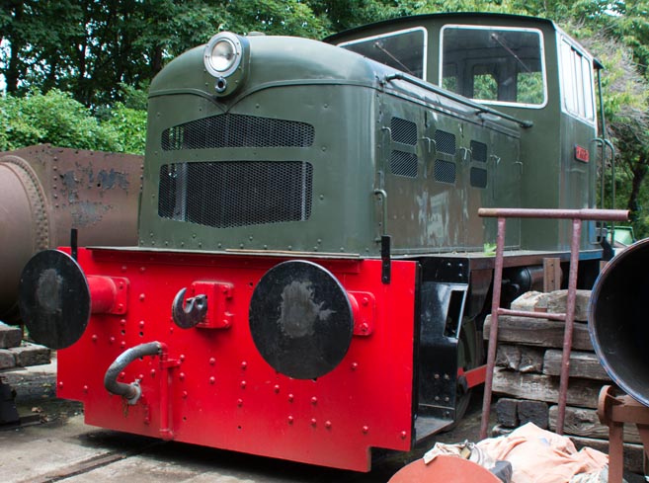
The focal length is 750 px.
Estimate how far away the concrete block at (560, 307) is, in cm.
387.9
